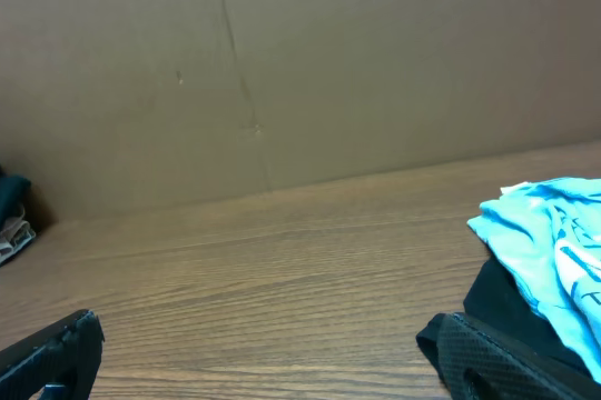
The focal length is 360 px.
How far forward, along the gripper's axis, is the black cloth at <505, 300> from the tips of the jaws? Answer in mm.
~160 millimeters.
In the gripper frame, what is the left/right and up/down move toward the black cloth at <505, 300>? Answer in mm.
191 millimeters right / 125 millimeters down.
